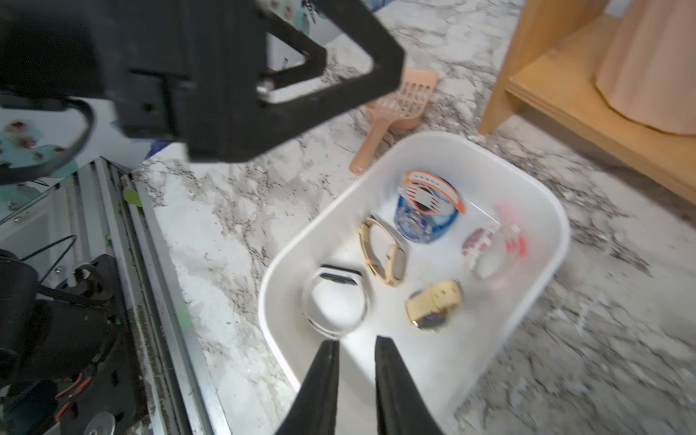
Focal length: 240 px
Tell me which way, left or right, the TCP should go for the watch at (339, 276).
left

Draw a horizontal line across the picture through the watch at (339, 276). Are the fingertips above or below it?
below

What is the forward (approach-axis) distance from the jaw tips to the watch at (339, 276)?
0.132 metres

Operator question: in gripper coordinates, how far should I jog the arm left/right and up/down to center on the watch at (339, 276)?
left: 0.011 metres; down: 0.073 metres

